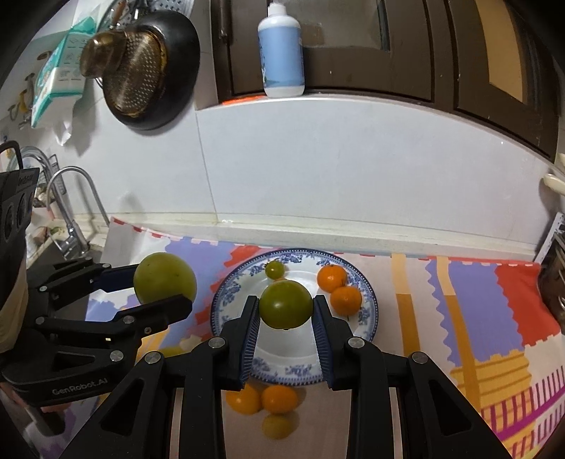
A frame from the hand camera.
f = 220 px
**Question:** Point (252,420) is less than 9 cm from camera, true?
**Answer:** no

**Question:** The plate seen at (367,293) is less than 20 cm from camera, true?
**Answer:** no

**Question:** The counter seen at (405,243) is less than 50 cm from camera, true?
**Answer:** yes

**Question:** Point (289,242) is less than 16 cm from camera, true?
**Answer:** no

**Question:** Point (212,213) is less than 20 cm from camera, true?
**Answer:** no

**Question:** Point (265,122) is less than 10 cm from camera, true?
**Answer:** no

